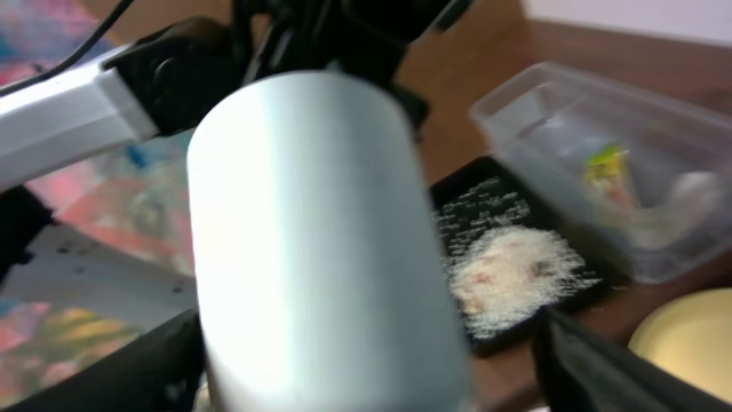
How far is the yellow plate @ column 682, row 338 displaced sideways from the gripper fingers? Probably 11.0 inches right.
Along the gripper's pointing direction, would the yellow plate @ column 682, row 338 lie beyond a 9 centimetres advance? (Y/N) Y
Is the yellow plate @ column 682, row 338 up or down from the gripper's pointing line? You'd move down.
